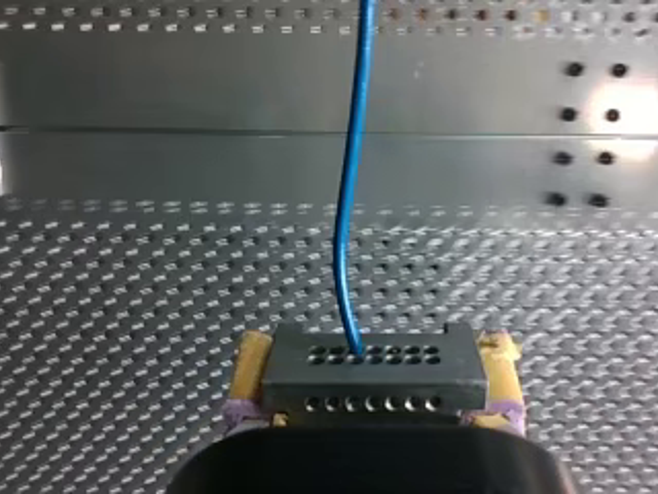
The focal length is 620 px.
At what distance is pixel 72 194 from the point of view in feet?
1.576

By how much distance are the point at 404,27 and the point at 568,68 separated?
11.8cm

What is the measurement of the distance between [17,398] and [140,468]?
4.57 inches

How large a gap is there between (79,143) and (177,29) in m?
0.111

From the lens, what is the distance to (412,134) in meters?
0.448

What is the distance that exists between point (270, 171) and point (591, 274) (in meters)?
0.257

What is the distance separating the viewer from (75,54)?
0.454 meters

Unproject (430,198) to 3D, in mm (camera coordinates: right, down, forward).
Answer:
(76, -36, 459)

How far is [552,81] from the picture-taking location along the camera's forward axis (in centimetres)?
43.0

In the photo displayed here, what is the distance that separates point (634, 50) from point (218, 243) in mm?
329

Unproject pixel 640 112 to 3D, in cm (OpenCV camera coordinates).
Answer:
(22.1, -9.6, 43.1)

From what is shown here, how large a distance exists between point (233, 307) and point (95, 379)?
0.432 feet

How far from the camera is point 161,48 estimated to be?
44.7 centimetres

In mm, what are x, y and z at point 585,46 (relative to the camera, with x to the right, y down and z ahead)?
(177, -138, 423)

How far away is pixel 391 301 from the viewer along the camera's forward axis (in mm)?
482

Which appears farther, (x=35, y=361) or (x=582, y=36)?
(x=35, y=361)

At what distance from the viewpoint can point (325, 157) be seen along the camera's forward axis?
45.7cm

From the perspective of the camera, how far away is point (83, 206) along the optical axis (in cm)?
48.2

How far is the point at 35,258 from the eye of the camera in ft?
1.625
